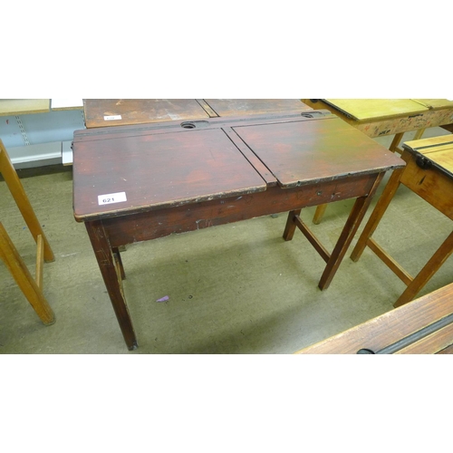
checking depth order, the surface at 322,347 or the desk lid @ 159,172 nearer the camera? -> surface at 322,347
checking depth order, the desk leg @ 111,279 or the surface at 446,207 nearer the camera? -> desk leg @ 111,279
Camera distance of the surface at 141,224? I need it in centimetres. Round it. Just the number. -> 103
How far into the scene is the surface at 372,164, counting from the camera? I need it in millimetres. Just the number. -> 1189
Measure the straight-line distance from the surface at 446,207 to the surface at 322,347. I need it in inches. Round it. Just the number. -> 37
